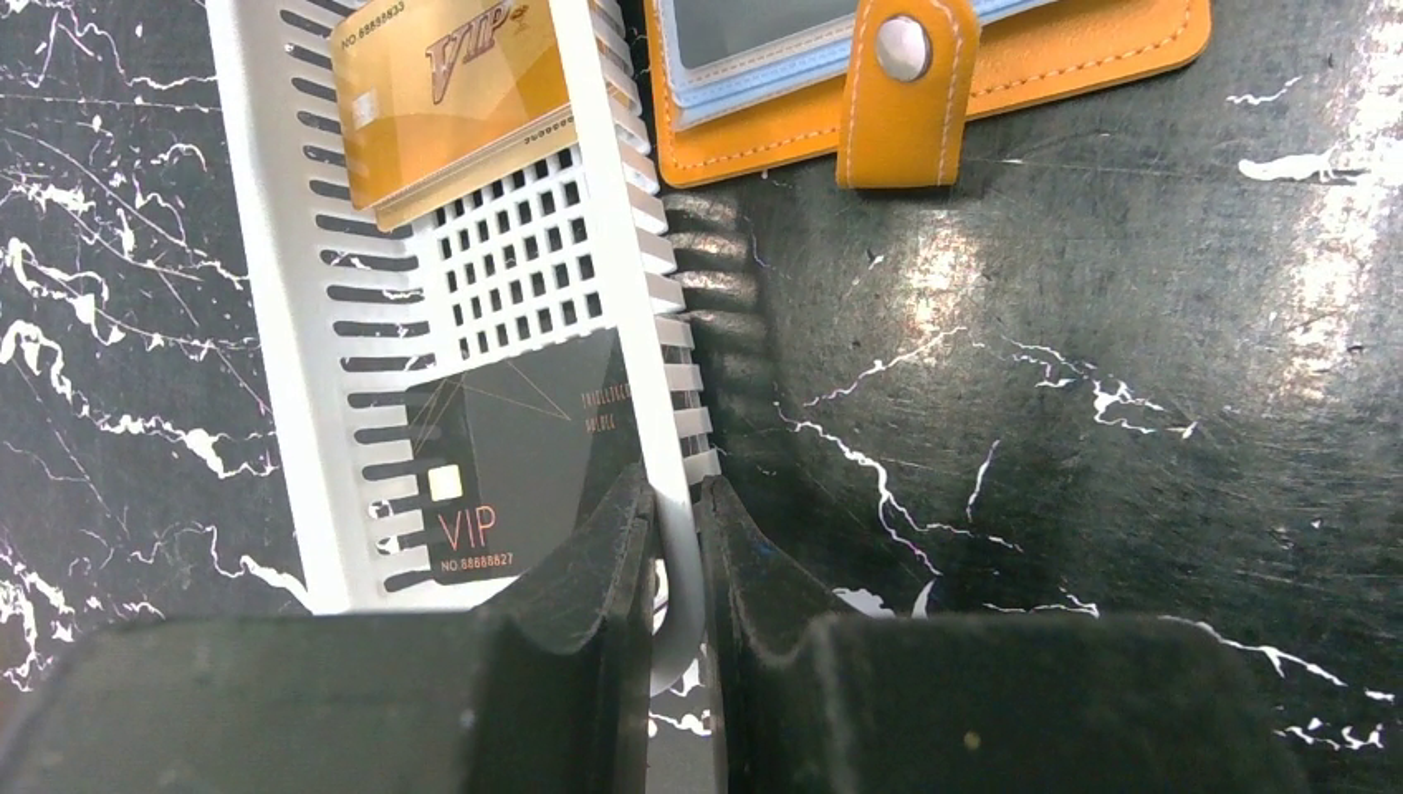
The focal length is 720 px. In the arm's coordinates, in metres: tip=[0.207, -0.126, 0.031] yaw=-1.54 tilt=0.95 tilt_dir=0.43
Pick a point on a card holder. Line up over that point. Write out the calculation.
Card holder: at (1074, 48)
Where the gripper would land: (719, 477)
Offset right in the image ~ 0.073 m
Offset up in the image ~ 0.081 m
Image right, in the arm's axes = (cos(yaw), sin(yaw)) = (cos(-1.54), sin(-1.54)) = (0.031, -1.000)
Image up, in the arm's axes = (-sin(yaw), cos(yaw)) = (1.000, 0.031)
Move = offset right * image right + offset up * image up = 0.073 * (0.031, -1.000) + 0.081 * (1.000, 0.031) = (0.083, -0.070) m
New position = tip + move = (0.207, -0.126) + (0.083, -0.070) = (0.290, -0.196) m
Distance to move = sqrt(0.083**2 + (-0.070)**2) = 0.109 m
Lined up before moving (within 0.02 m)? 0.109 >= 0.02, so no
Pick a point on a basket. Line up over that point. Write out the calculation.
Basket: at (368, 296)
Where the gripper would land: (719, 477)
Offset right in the image ~ -0.103 m
Offset up in the image ~ 0.045 m
Image right, in the arm's axes = (cos(yaw), sin(yaw)) = (cos(-1.54), sin(-1.54)) = (0.031, -1.000)
Image up, in the arm's axes = (-sin(yaw), cos(yaw)) = (1.000, 0.031)
Move = offset right * image right + offset up * image up = -0.103 * (0.031, -1.000) + 0.045 * (1.000, 0.031) = (0.042, 0.104) m
New position = tip + move = (0.207, -0.126) + (0.042, 0.104) = (0.249, -0.022) m
Distance to move = sqrt(0.042**2 + 0.104**2) = 0.112 m
Lined up before moving (within 0.02 m)? 0.112 >= 0.02, so no
